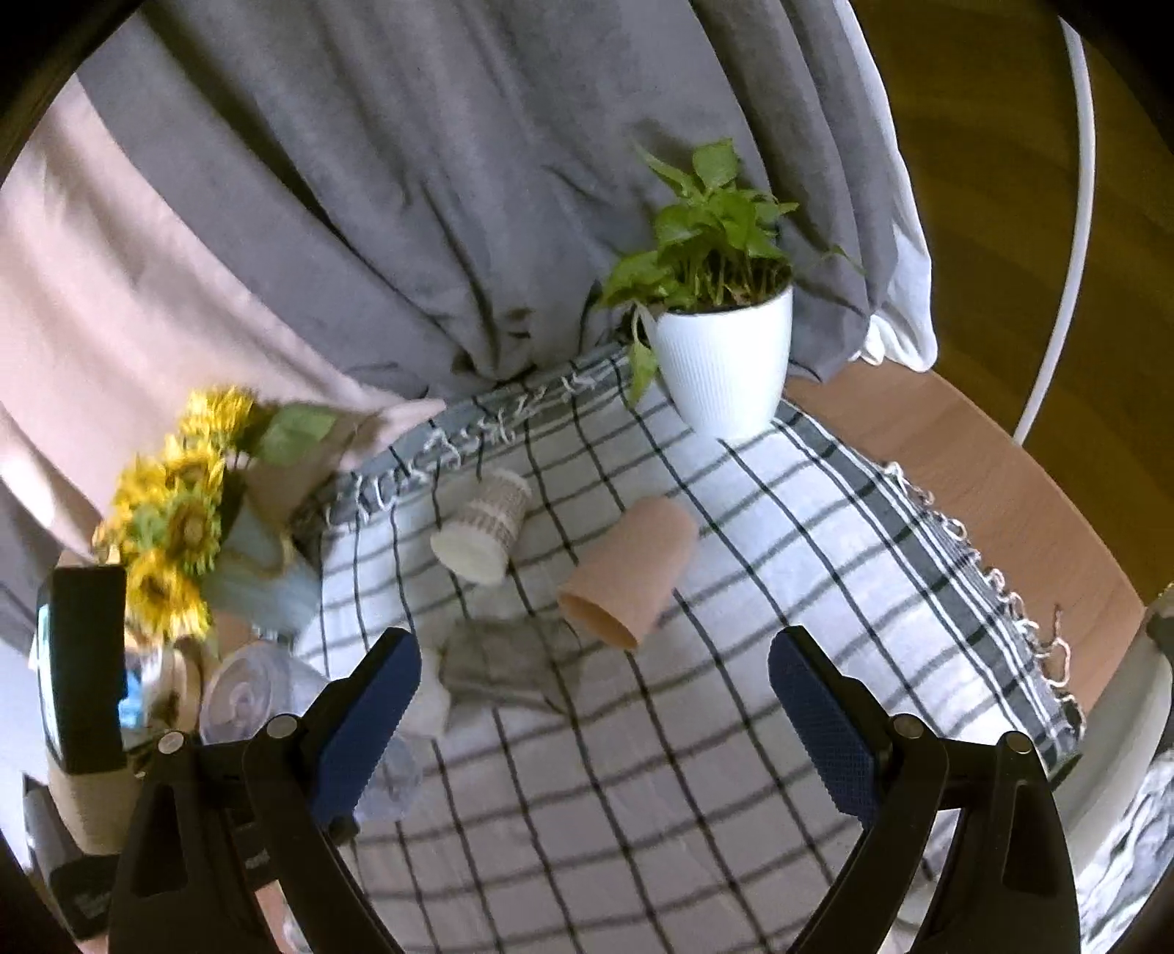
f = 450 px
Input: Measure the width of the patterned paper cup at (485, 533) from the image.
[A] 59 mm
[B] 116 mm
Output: A
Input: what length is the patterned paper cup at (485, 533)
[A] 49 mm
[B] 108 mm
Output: B
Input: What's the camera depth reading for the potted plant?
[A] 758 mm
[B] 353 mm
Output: B
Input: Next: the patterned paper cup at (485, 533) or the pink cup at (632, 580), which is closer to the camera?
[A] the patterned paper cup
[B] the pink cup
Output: B
